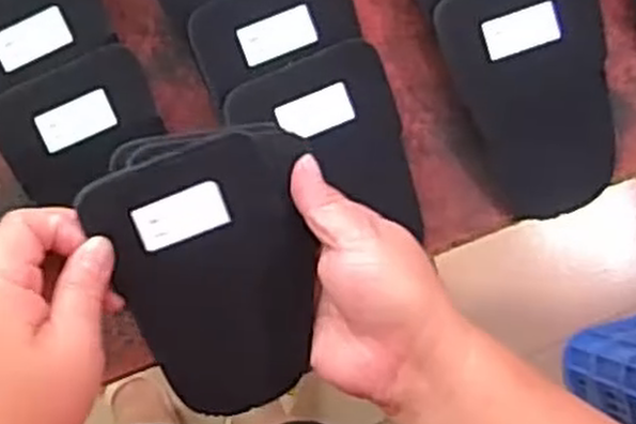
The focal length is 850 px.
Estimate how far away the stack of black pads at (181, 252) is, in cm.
40.9
